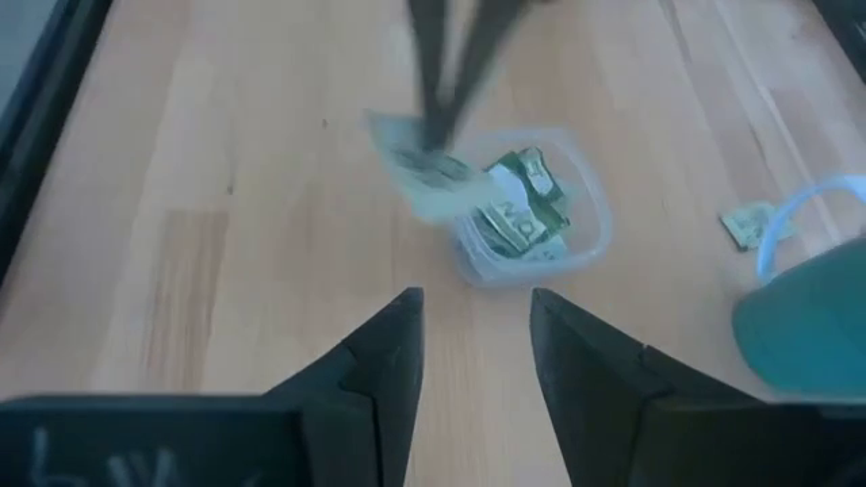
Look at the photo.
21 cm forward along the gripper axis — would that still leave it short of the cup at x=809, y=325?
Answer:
No.
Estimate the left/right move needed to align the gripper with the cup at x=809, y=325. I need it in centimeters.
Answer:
Right by 20.3 cm.
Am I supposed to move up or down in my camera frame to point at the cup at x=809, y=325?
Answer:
Down.
